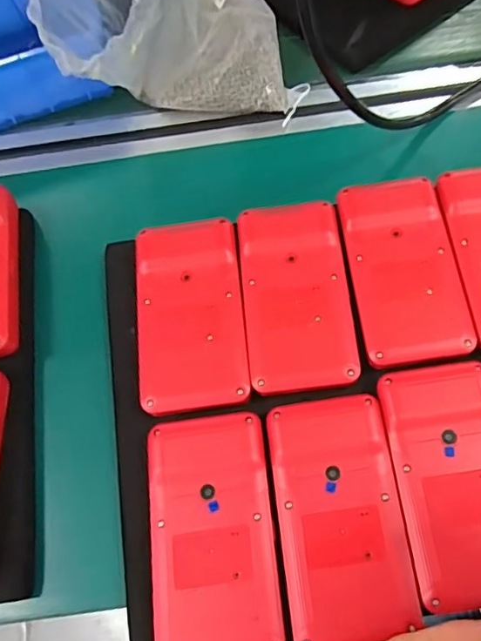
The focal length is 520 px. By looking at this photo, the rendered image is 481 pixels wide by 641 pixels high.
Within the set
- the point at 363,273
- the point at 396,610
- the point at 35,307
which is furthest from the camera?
the point at 35,307

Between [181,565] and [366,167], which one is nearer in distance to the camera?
[181,565]

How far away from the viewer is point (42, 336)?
0.352 m

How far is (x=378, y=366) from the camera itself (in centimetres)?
29.0

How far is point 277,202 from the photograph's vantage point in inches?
15.04

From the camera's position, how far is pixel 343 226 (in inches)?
12.70

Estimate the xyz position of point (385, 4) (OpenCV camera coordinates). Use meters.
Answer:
(0.117, -0.251, 0.420)

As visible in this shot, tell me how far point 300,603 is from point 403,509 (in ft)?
0.223

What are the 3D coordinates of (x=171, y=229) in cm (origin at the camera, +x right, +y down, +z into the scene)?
(-4.2, -5.6, 33.7)

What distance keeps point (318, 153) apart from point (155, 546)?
0.937 ft

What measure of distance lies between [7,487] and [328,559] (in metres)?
0.185

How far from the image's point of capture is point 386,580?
0.789ft

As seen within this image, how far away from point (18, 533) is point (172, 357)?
129 millimetres

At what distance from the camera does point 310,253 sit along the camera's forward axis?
31.7 centimetres

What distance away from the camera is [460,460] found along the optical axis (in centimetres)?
25.7

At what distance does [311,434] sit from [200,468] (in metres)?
0.061

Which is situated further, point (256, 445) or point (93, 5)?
point (93, 5)

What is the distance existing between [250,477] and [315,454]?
36 mm

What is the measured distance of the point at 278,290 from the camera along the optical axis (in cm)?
31.1

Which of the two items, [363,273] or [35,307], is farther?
[35,307]

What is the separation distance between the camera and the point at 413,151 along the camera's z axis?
37.6 cm

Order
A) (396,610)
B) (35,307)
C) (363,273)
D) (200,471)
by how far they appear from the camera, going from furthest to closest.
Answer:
(35,307) → (363,273) → (200,471) → (396,610)

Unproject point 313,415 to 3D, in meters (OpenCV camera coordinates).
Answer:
(0.040, 0.052, 0.277)
